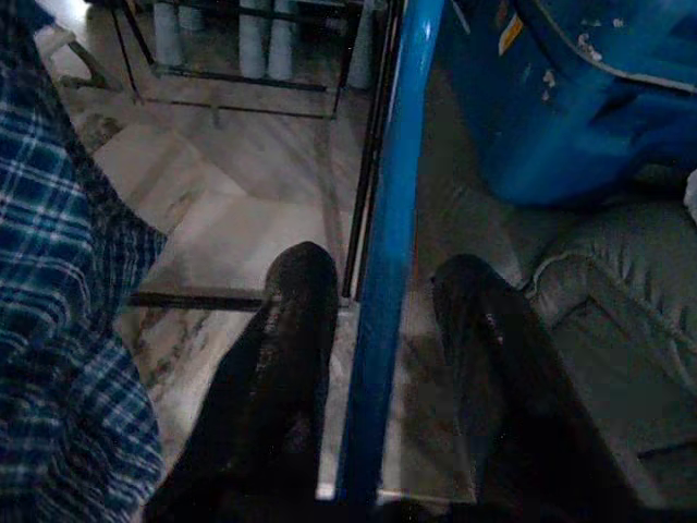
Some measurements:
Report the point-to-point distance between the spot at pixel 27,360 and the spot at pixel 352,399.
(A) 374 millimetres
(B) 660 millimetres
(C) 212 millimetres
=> C
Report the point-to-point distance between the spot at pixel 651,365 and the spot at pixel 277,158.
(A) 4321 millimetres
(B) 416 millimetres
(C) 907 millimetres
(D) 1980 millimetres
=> C
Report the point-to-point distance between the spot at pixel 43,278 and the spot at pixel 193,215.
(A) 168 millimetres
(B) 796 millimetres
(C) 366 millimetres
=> B
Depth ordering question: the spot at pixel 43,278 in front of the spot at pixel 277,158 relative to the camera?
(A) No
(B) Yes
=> B
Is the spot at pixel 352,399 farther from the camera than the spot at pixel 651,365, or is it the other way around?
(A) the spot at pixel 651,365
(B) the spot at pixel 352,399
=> A
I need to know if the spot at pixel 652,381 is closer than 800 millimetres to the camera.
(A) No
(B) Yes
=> B
